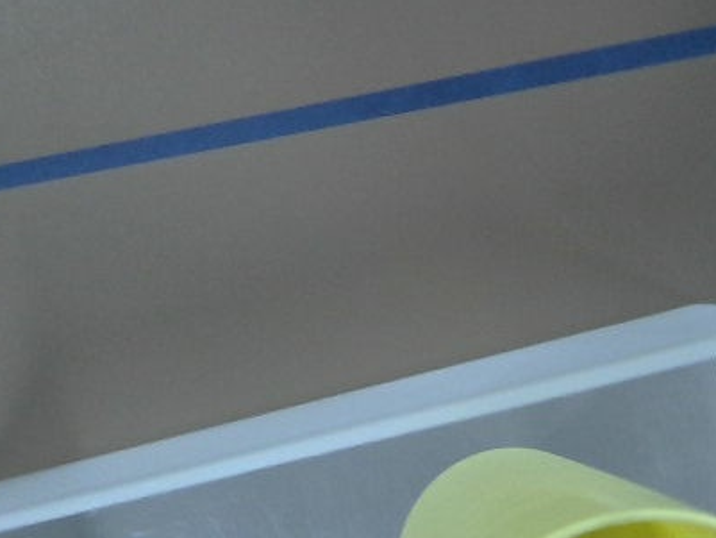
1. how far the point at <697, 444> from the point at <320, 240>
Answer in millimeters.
About 150 mm.
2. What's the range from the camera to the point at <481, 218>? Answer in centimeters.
About 29.8 cm from the camera.
